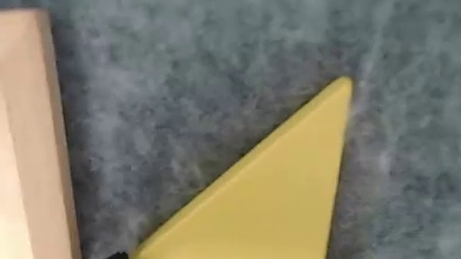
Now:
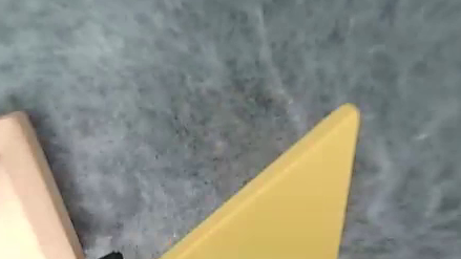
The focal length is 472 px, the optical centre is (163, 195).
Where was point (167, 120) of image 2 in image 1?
[230, 70]
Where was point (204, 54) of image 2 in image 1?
out of view
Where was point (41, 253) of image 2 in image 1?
[18, 210]
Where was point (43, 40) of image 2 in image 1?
out of view
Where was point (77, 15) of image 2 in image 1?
out of view
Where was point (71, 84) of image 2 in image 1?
out of view
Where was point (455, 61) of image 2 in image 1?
out of view
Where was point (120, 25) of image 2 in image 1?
out of view
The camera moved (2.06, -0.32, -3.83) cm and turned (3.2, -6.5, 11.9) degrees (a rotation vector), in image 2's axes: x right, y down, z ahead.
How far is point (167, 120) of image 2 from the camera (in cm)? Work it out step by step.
Same point in image 1: (230, 70)
Lens distortion: small
Without the rotation = (230, 70) rotated by (-3.2, 6.5, -11.9) degrees = (259, 79)
Parallax in x = 259 − 167 = 92 px
Pixels from centre = 259 − 163 = 96 px
Depth = (focal length × move right − pixels from centre × move ahead) / parallax = (472 × 2.06 − 96 × (-3.83)) / 92 = (972.32 − (-367.68)) / 92 = 1340 / 92 = 14.6 cm
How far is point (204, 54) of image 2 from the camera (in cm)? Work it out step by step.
Same point in image 1: out of view, so can't triangulate
Estimated depth ≈ 13.9 cm
